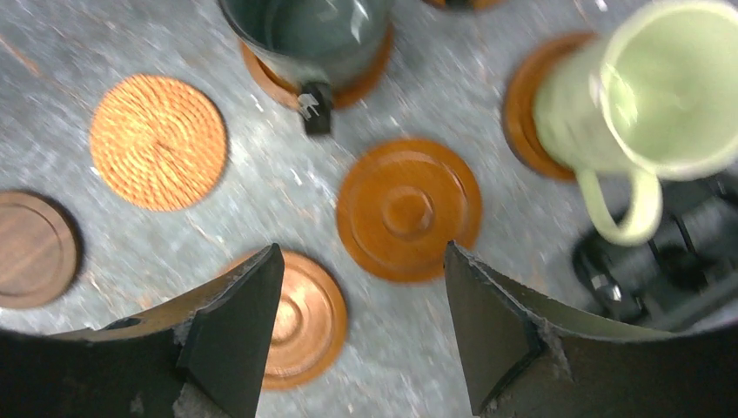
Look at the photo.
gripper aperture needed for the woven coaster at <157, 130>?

10.1 centimetres.

